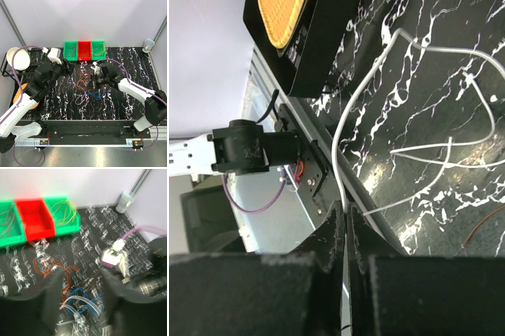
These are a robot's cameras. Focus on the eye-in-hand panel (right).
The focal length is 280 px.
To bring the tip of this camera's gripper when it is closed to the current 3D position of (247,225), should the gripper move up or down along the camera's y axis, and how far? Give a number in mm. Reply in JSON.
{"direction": "down", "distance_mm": 161}

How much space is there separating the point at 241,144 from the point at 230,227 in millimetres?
1304

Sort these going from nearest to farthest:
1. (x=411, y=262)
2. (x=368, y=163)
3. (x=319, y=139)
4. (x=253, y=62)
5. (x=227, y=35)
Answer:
(x=411, y=262) → (x=368, y=163) → (x=319, y=139) → (x=227, y=35) → (x=253, y=62)

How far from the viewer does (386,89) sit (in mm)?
338

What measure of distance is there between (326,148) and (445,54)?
0.820ft

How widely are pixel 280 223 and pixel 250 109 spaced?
315 mm

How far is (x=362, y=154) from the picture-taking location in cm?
38.9

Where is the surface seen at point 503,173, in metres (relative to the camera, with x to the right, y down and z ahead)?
(0.147, 0.005, 0.234)

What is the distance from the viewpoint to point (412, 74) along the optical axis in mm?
302

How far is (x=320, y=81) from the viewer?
0.396 metres

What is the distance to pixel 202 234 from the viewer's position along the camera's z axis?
5.003 ft

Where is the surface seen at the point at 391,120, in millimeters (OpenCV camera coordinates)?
(67, -58, 336)

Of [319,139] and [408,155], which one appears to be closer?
[408,155]

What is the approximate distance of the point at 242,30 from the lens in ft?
2.068

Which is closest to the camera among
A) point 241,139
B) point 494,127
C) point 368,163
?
point 494,127

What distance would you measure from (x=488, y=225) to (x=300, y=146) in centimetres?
34.0

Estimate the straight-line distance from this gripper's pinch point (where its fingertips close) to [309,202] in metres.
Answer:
0.377

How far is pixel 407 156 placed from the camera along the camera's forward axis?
0.321m

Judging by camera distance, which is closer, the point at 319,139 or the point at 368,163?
the point at 368,163

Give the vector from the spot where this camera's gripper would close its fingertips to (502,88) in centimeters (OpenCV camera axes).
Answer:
(13.7, -8.9, 7.8)

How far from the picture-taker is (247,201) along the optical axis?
2.782ft

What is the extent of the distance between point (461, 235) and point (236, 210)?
83.4 cm

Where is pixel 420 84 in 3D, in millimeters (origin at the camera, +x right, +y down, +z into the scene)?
(91, -91, 296)

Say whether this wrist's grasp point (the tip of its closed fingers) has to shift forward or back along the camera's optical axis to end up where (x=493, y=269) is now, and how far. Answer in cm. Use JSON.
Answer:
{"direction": "back", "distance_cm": 11.7}

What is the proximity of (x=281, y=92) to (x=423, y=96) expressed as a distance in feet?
1.172

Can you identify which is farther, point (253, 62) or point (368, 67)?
point (253, 62)

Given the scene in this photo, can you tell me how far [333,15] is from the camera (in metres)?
0.332
